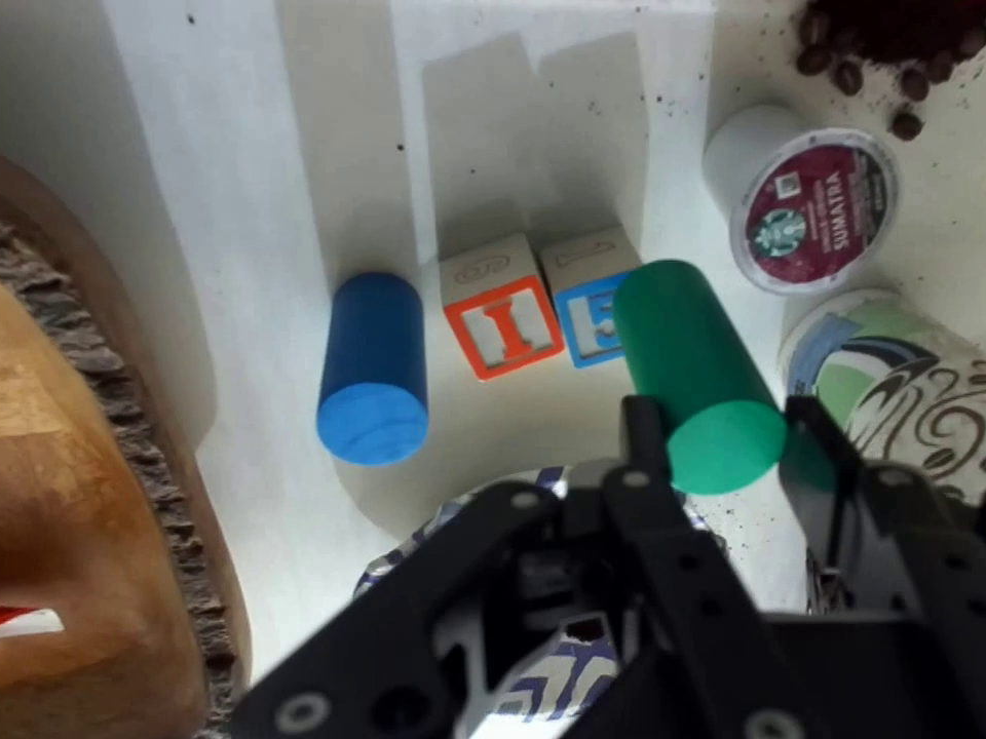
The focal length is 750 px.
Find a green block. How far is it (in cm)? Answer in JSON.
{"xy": [692, 360], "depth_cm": 16.6}
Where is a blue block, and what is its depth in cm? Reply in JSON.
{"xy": [371, 371], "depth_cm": 19.7}
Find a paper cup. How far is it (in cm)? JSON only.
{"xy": [977, 400], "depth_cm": 21.2}
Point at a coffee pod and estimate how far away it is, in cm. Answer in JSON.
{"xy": [812, 209], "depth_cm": 20.4}
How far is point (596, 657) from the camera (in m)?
0.344
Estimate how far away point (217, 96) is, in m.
0.202
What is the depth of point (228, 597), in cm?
24.2
